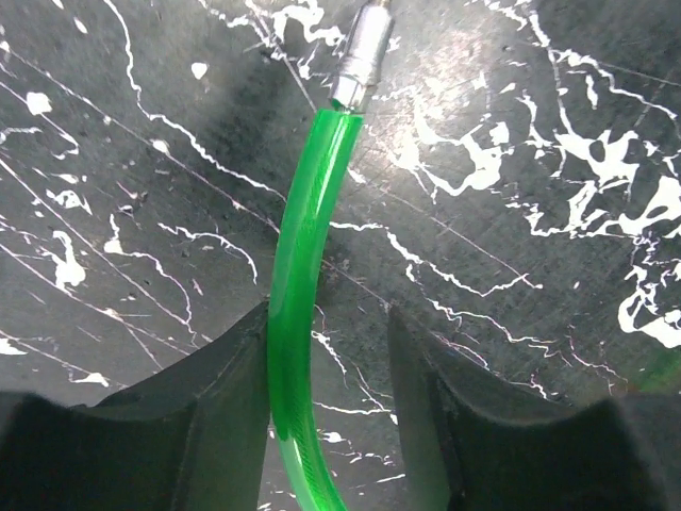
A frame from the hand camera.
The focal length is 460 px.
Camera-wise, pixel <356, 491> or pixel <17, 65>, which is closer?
Pixel <17, 65>
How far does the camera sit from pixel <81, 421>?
4 cm
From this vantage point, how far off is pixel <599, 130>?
17 cm
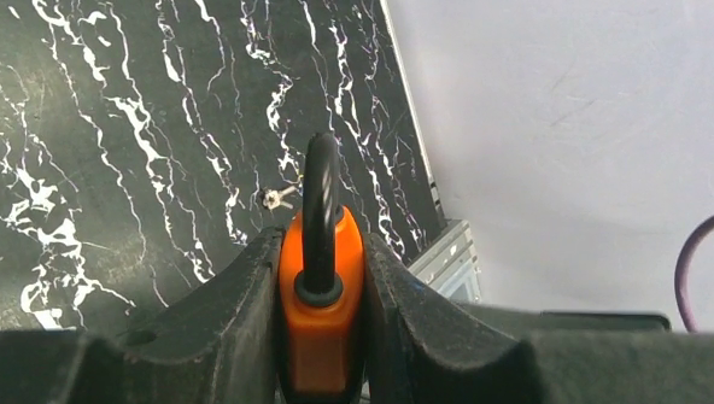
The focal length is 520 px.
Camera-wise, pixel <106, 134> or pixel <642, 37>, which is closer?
Pixel <106, 134>
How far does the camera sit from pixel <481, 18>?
69 cm
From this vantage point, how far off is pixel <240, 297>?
9 cm
